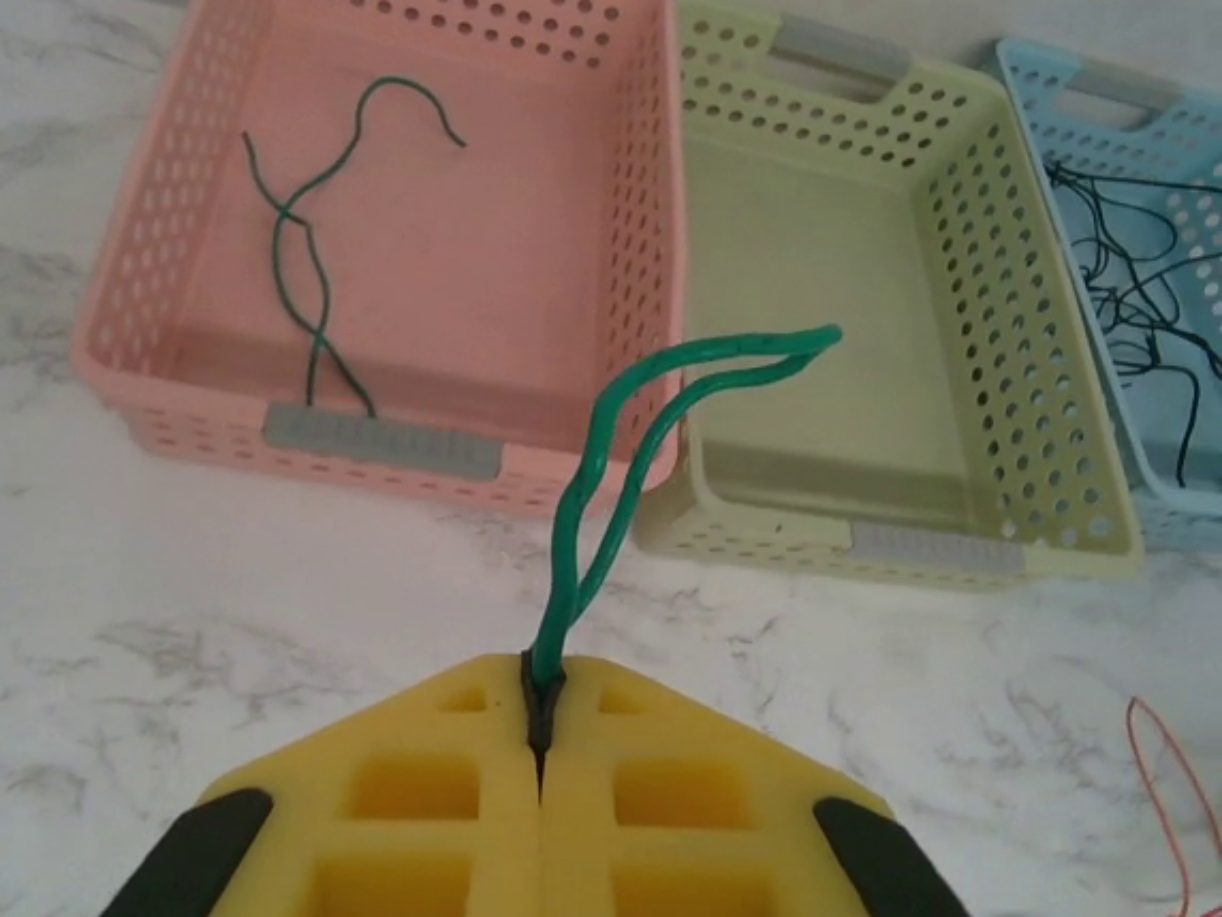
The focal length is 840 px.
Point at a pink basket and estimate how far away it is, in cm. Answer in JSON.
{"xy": [507, 268], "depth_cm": 41.8}
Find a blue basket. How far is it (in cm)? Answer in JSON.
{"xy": [1176, 144], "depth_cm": 54.0}
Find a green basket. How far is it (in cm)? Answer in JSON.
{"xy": [938, 454], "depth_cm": 44.7}
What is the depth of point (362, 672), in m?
0.33
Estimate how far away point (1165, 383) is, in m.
0.52
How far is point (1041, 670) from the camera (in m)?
0.41
